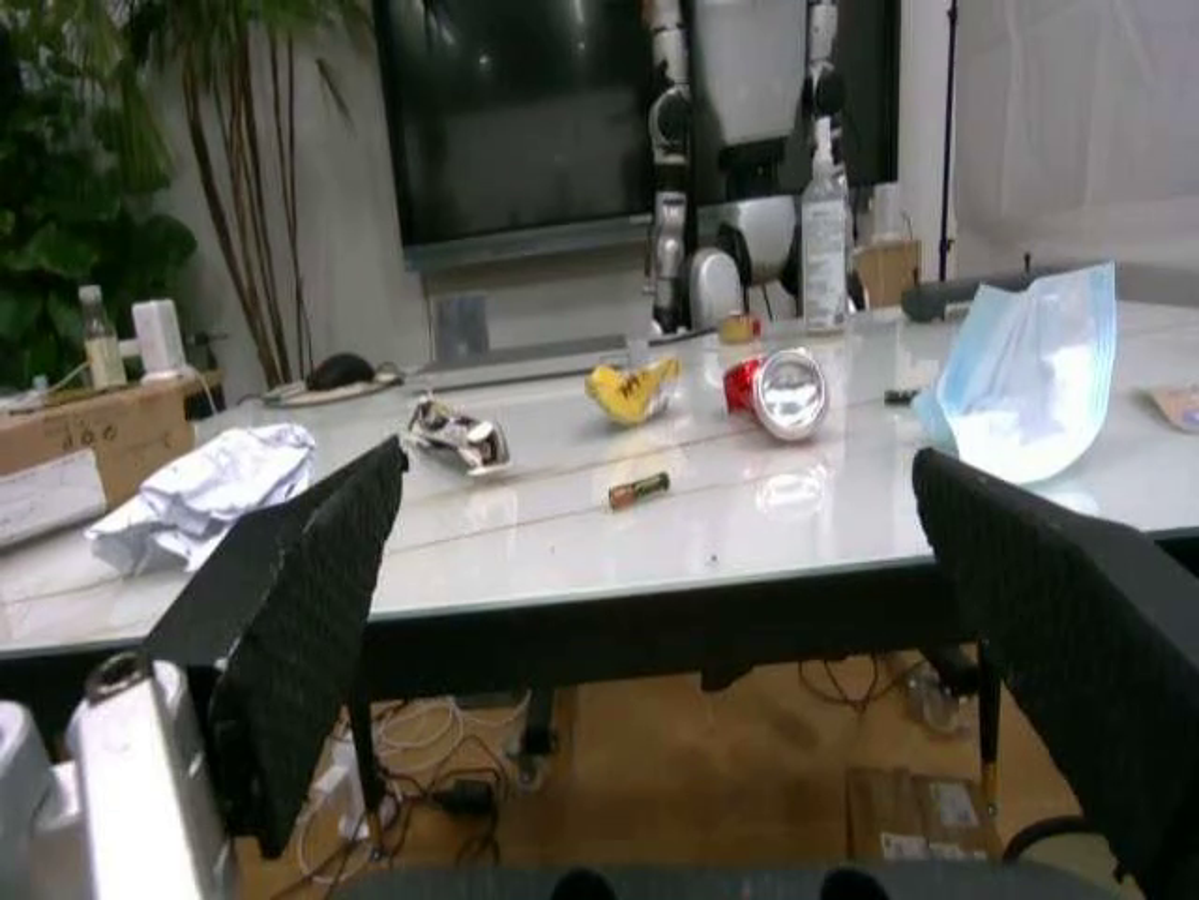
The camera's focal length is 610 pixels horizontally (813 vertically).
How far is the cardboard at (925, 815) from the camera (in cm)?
91.3
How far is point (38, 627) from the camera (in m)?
0.336
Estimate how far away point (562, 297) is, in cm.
264.9
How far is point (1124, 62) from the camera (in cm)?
136.6
